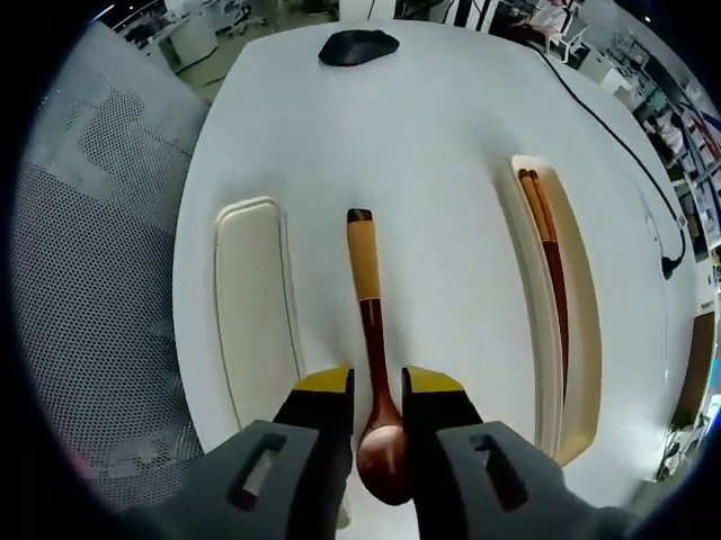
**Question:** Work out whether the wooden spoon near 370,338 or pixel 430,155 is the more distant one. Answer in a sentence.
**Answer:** Comparing the wooden spoon near 370,338 with pixel 430,155, the object at greater depth is pixel 430,155.

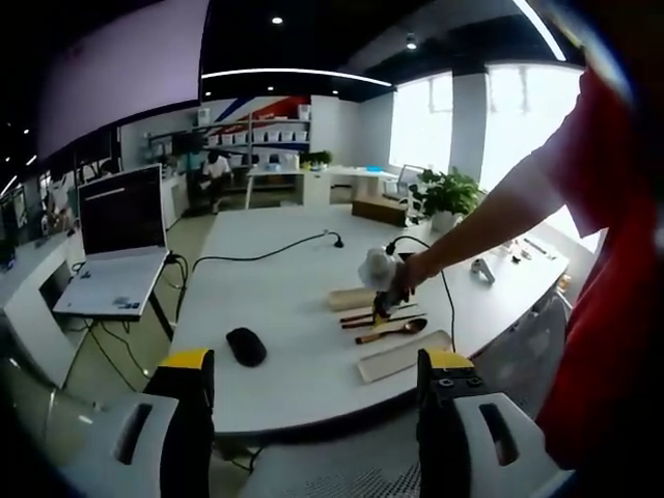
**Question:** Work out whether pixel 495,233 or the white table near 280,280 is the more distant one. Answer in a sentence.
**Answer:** Comparing pixel 495,233 with the white table near 280,280, the object at greater depth is the white table near 280,280.

